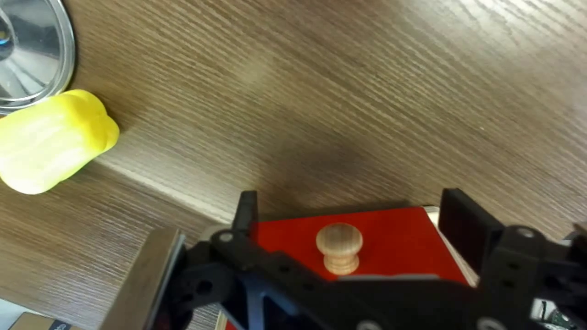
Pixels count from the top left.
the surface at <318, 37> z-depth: 18.6 cm
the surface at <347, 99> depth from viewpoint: 20.0 cm
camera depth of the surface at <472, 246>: 13.1 cm
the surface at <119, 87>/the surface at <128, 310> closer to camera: the surface at <128, 310>
